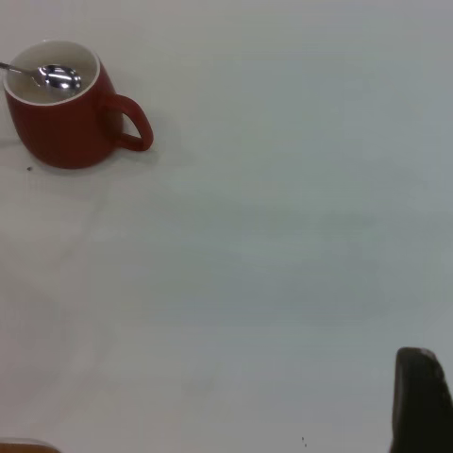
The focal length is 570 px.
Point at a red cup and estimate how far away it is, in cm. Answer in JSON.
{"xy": [61, 124], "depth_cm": 48.6}
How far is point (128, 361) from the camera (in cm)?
46.0
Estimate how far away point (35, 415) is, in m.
0.435
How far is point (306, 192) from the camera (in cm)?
55.4
